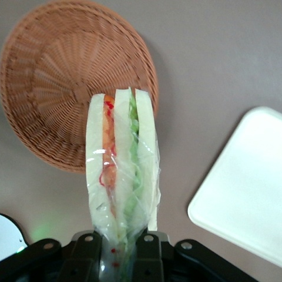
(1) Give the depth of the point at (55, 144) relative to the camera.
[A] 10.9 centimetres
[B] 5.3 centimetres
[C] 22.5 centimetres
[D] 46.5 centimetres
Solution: D
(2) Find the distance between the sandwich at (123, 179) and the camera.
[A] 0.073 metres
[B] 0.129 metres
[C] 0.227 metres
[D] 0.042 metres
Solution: B
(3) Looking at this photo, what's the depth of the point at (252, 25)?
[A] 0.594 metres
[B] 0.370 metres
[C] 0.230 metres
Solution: B
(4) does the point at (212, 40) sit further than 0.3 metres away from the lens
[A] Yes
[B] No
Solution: A
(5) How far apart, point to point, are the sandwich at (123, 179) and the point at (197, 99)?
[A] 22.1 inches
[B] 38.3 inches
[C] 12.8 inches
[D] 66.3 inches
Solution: C
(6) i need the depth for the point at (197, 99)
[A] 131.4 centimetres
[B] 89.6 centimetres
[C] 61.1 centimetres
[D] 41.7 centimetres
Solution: D
